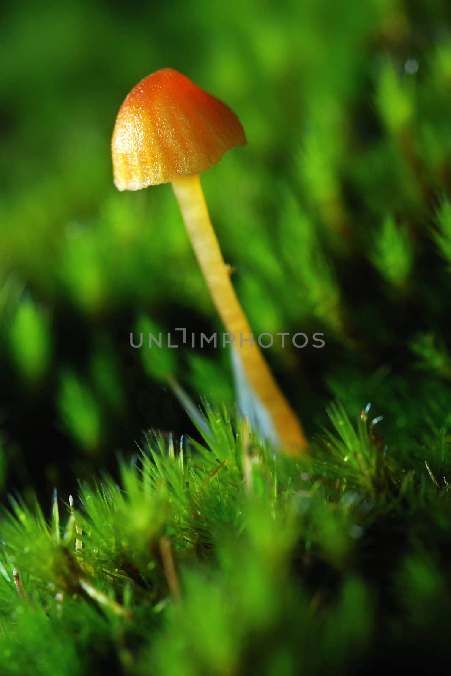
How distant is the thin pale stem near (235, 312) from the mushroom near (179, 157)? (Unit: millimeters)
around 15 mm

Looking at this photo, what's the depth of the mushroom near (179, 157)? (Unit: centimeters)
around 6.4 cm

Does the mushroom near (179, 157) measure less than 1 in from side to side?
yes

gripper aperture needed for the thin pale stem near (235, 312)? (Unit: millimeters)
around 2 mm

